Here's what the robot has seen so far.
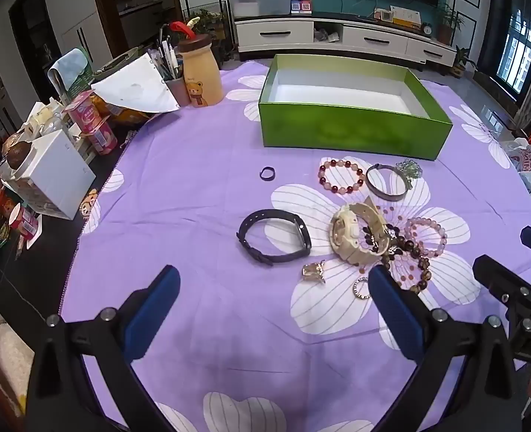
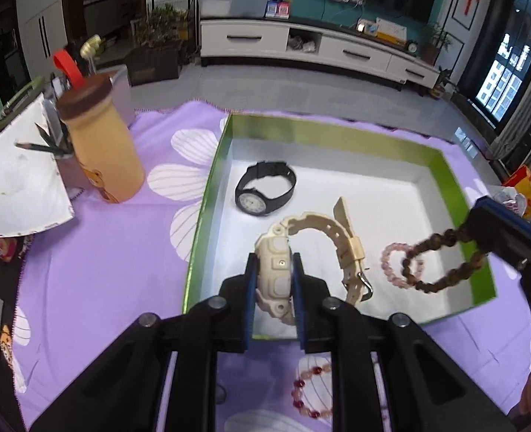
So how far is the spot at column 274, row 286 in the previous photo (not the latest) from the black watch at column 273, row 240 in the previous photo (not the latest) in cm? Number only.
5.0
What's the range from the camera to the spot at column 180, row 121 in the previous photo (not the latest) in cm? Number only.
38.3
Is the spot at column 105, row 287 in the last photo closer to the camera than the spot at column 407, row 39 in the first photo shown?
Yes.
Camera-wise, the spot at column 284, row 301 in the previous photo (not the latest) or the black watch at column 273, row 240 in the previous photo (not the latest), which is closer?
spot at column 284, row 301 in the previous photo (not the latest)
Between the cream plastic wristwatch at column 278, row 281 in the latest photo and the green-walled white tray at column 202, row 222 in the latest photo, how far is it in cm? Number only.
8.2
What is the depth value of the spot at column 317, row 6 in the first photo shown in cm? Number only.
131.6
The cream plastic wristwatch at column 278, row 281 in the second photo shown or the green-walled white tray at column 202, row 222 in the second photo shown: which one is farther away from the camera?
green-walled white tray
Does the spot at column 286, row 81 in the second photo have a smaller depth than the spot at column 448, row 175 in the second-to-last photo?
No.
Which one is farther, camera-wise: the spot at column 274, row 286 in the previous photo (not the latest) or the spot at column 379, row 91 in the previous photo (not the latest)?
spot at column 379, row 91 in the previous photo (not the latest)
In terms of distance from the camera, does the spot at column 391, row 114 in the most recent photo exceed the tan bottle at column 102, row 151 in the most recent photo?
Yes.
